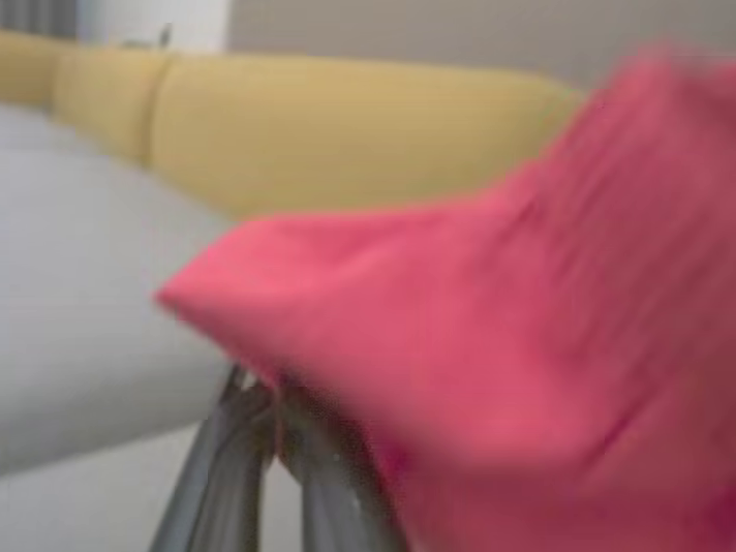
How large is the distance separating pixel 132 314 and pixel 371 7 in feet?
3.33

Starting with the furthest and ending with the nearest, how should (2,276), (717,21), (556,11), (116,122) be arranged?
(116,122) → (556,11) → (717,21) → (2,276)

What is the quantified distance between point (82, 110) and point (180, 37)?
48.1 cm

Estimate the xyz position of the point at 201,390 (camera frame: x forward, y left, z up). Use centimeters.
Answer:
(48.6, 16.6, -11.5)

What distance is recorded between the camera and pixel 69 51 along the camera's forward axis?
2049mm

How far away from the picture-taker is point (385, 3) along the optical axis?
119.0cm

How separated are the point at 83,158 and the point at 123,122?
1.065ft

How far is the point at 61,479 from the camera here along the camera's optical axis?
10.14 inches

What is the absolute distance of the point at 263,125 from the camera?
0.99 metres

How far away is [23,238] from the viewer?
597 millimetres

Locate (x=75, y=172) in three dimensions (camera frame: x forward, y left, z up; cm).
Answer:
(102.6, 64.0, 23.2)

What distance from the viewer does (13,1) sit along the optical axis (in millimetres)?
2594

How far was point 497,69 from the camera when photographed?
3.280ft

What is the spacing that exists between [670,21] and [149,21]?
2.03 meters

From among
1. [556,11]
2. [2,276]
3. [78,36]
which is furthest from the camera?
[78,36]

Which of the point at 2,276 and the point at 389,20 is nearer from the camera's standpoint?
the point at 2,276

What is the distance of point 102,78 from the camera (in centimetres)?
163.8

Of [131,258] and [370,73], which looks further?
[370,73]

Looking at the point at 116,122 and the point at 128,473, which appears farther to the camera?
the point at 116,122

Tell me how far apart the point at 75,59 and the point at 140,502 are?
219.9 centimetres

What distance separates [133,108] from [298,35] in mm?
533

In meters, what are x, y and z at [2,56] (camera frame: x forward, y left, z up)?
(1.993, 1.613, 0.991)

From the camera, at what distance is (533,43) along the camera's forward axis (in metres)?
0.95
